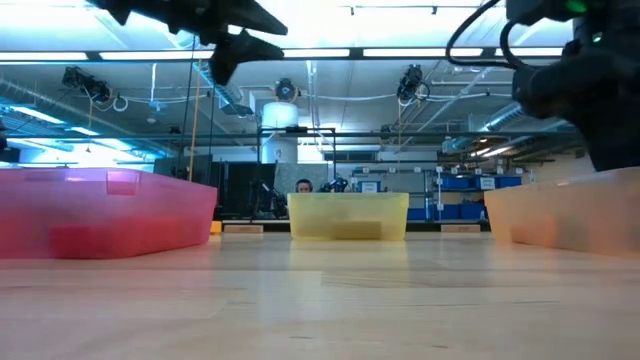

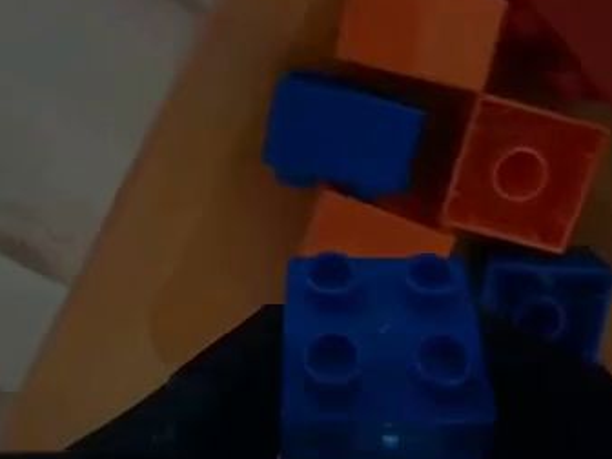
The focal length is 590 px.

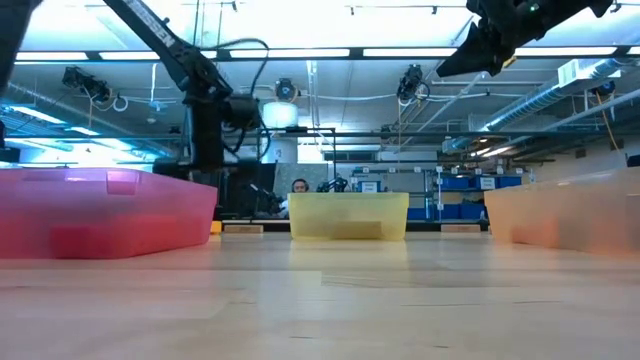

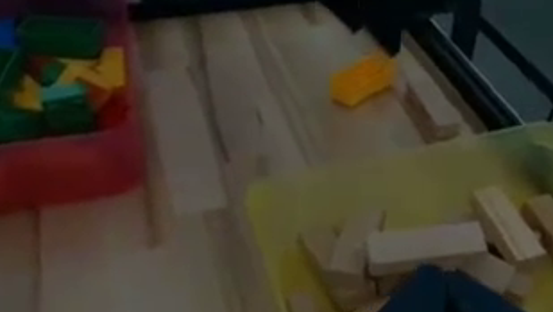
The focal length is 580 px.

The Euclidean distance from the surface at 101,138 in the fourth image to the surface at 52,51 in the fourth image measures 6.4 inches.
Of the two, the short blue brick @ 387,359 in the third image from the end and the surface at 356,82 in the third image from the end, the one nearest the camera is the short blue brick @ 387,359 in the third image from the end.
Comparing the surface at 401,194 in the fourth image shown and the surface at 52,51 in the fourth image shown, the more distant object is the surface at 52,51 in the fourth image shown.
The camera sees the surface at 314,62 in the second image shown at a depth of 6.1 inches.
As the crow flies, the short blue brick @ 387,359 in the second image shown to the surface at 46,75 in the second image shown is 4.9 inches.
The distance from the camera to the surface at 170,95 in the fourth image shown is 22.9 inches.
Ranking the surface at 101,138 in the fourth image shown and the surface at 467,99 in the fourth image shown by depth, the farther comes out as the surface at 467,99 in the fourth image shown.
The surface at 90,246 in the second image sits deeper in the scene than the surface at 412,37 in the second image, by 2.0 inches.
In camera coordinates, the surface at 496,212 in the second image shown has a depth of 5.4 inches.
